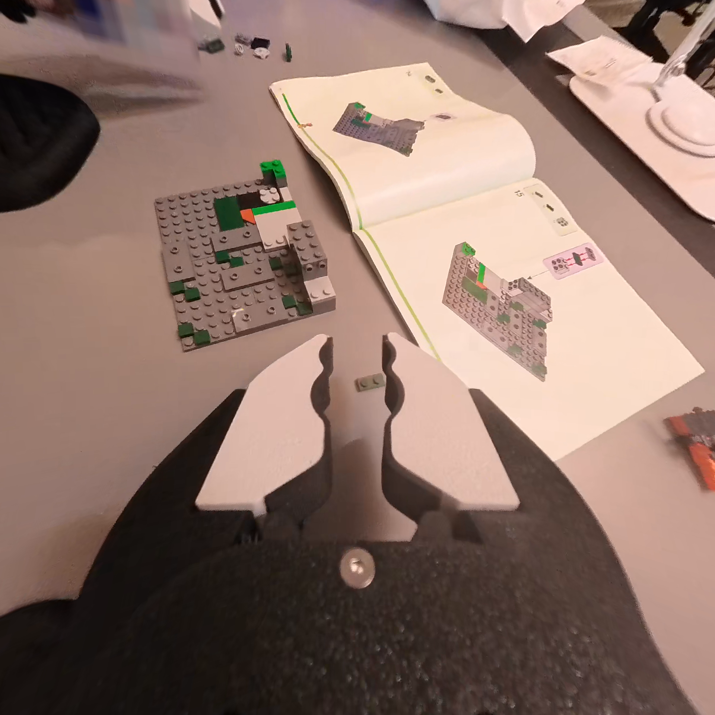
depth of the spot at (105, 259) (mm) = 202
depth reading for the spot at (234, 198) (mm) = 224
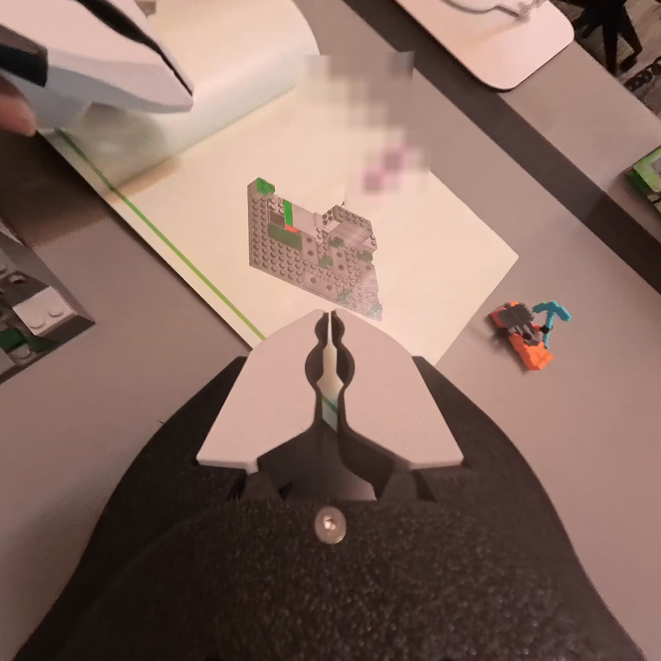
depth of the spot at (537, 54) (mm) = 261
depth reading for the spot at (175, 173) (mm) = 162
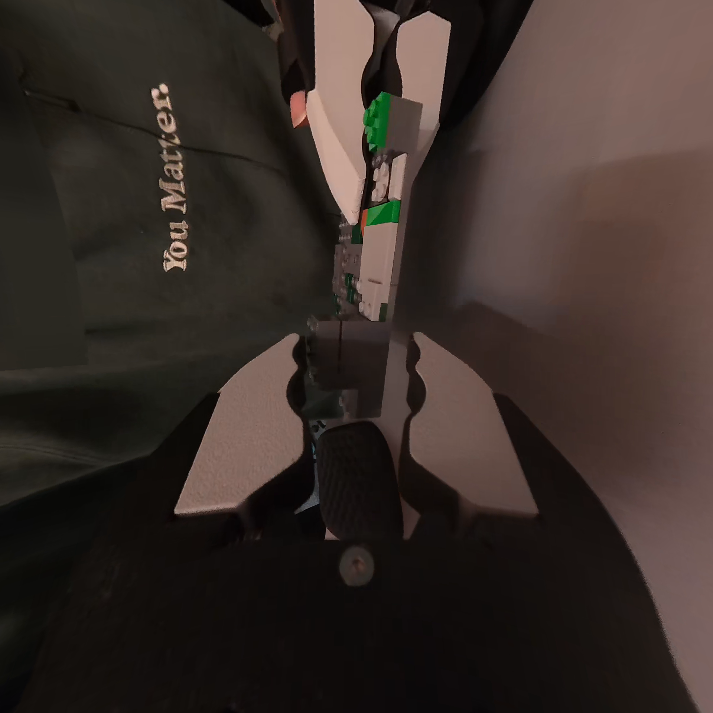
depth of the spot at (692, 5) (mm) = 103
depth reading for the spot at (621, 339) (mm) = 120
